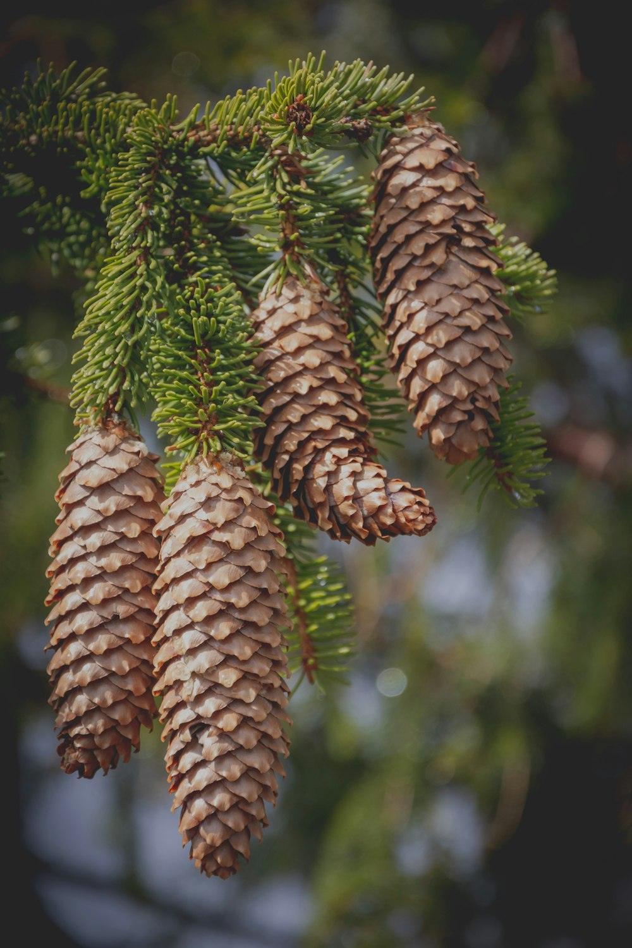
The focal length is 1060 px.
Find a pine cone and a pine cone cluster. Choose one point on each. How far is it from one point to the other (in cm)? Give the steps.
Pine cone: at (222, 660), depth ≈ 30.6 cm
Pine cone cluster: at (223, 528), depth ≈ 31.3 cm
Difference across the image ≈ 3.7 cm
Depth difference = 31.3 − 30.6 = 0.7 cm
Total distance = √(difference across the image² + depth difference²) = √(3.7² + 0.7²) = 3.8 cm
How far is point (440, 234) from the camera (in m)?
0.33
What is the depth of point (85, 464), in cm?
33.2
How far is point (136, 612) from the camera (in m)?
0.32
